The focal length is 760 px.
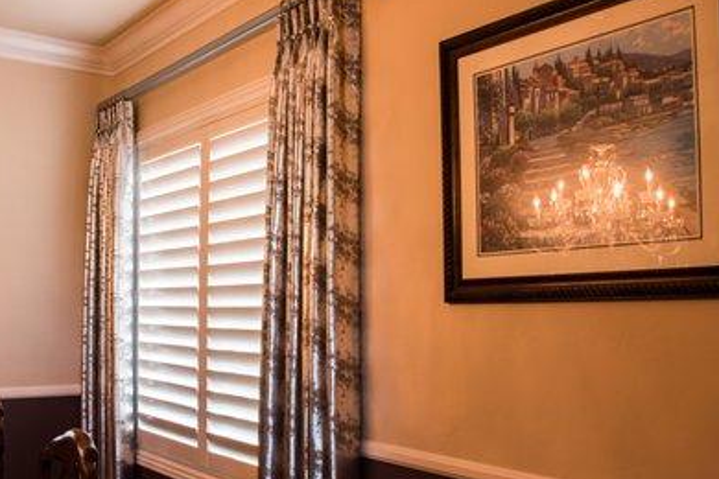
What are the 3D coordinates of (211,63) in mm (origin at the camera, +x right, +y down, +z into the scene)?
(-699, -824, 3581)

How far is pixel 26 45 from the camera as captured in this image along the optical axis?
423cm

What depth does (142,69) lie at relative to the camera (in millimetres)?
4182

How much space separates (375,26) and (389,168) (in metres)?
0.52

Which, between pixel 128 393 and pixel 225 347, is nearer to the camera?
pixel 225 347

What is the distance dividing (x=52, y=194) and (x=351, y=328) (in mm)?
2530

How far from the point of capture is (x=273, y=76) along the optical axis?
9.54 ft

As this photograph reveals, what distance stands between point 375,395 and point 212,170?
1.47 m

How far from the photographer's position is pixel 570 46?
2.02m

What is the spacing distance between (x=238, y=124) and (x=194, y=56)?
18.6 inches

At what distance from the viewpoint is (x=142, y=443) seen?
3.86 meters

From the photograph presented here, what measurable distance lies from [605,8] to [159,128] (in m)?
2.56

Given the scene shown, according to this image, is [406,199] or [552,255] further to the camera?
[406,199]

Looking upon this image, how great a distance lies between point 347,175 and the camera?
2.61 meters

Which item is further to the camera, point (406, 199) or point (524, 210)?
point (406, 199)

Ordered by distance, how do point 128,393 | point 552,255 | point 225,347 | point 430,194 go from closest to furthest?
point 552,255 → point 430,194 → point 225,347 → point 128,393

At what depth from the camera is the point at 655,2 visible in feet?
6.07

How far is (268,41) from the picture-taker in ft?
10.5

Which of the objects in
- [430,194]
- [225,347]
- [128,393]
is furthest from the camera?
[128,393]

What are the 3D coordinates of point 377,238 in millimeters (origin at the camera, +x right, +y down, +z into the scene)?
(58, -1, 2571)

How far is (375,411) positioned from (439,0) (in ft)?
4.39

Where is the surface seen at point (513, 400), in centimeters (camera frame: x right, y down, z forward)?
(43, 45, 210)

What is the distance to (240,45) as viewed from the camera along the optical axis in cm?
336
